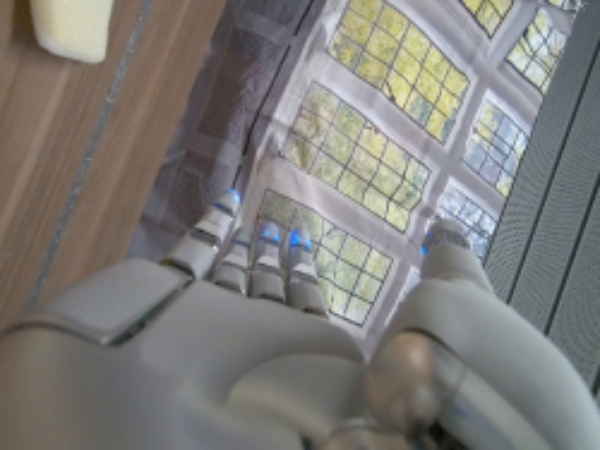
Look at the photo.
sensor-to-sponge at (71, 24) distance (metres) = 0.19
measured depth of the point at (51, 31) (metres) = 0.18
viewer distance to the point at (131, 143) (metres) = 0.40
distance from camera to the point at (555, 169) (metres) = 1.40
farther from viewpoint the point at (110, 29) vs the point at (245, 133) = point at (245, 133)
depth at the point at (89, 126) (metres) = 0.29
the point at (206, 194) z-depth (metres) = 0.55
